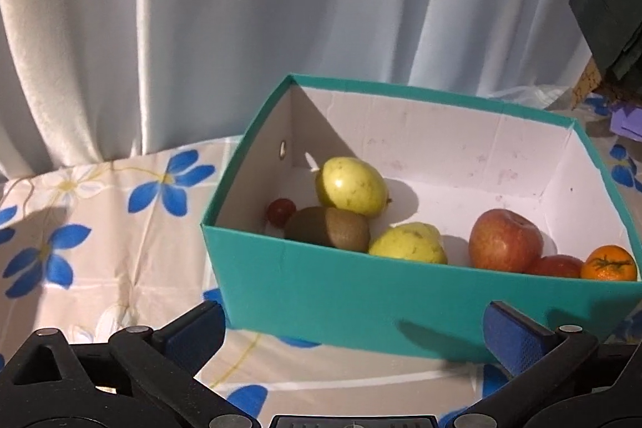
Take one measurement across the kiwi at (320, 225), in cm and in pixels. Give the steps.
Real span ≈ 6.8 cm
Endpoints: (288, 220), (370, 234)
Span in the image = √((370 - 288)² + (234 - 220)²) = 83 px
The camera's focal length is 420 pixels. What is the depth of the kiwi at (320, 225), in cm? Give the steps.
Distance from the camera = focal length · real span / span in the image = 420 · 6.8 / 83 = 34.4 cm
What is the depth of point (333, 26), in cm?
45.5
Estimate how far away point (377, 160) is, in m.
0.427
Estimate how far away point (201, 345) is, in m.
0.118
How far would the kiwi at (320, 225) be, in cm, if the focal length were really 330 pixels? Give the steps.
Distance from the camera = focal length · real span / span in the image = 330 · 6.8 / 83 = 27.0 cm
